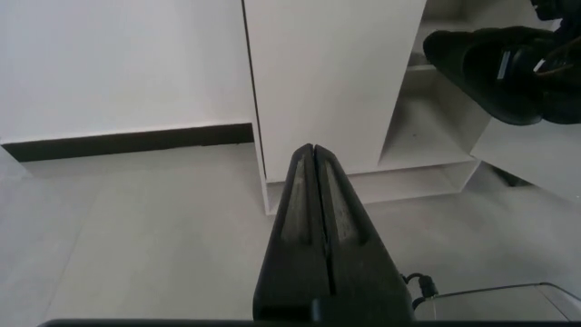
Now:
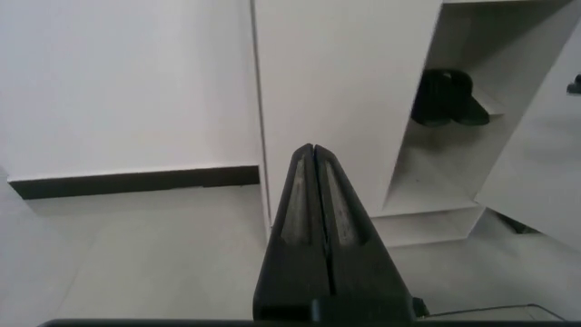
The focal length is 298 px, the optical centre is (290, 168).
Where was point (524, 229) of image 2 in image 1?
[517, 182]
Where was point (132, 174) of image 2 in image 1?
[127, 135]
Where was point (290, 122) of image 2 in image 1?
[282, 68]
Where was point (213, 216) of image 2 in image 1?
[210, 175]
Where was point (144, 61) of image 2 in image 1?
[131, 12]
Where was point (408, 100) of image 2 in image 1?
[403, 44]
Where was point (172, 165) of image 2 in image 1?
[167, 125]
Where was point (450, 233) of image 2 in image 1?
[445, 188]
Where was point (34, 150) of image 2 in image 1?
[25, 110]
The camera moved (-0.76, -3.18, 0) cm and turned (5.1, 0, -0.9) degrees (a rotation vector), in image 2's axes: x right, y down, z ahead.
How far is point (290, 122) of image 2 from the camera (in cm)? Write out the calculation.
Match in image 1: (282, 68)
Lens distortion: small
Without the rotation = (282, 68) rotated by (-5.1, 0, 0.9) degrees = (284, 97)
Shift in y = 97 - 122 = -25 px
Pixels from centre = 97 - 168 = -71 px
Depth = (focal length * move down - pixels from centre * move ahead) / shift = (298 * (-3.18) - (-71) * 0) / (-25) = (-947.64 - 0) / (-25) = -947.64 / (-25) = 37.9 cm
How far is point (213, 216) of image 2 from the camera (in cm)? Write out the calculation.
Match in image 1: (210, 175)
Lens distortion: small
Without the rotation = (210, 175) rotated by (-5.1, 0, 0.9) degrees = (209, 200)
Shift in y = 200 - 216 = -16 px
Pixels from centre = 200 - 168 = 32 px
Depth = (focal length * move down - pixels from centre * move ahead) / shift = (298 * (-3.18) - 32 * 0) / (-16) = (-947.64 - 0) / (-16) = -947.64 / (-16) = 59.2 cm
